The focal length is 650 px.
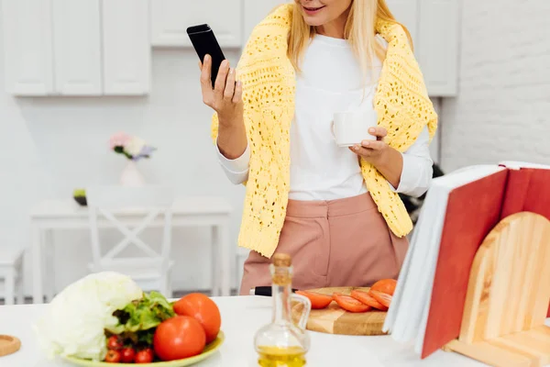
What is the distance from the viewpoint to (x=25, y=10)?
336 cm

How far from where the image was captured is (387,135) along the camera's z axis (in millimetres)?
1525

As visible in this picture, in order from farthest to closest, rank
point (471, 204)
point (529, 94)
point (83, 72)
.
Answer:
point (83, 72) > point (529, 94) > point (471, 204)

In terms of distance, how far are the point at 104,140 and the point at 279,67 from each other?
248cm

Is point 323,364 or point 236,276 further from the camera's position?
point 236,276

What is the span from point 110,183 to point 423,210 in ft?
10.2

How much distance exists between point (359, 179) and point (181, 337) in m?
0.75

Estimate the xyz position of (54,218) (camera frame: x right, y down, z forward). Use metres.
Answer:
(-1.09, 0.17, 3.20)

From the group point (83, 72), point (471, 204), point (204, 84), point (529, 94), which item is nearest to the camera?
point (471, 204)

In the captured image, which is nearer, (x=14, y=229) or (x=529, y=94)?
(x=529, y=94)

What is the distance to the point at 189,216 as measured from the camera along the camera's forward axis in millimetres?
3309

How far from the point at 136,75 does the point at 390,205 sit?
2.28m

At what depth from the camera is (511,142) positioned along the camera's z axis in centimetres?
304

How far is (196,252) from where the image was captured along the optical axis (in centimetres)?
393

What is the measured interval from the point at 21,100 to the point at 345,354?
10.4 feet

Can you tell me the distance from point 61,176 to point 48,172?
0.08 m

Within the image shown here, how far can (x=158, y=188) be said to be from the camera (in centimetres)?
298

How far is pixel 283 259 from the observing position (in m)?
0.82

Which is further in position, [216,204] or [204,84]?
[216,204]

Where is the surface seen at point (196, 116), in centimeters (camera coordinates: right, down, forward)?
(-47, -39, 384)

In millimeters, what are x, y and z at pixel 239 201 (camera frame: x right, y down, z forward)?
(-215, 109, 3941)

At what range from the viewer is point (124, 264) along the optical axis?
121 inches

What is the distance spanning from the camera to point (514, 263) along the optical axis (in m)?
1.00
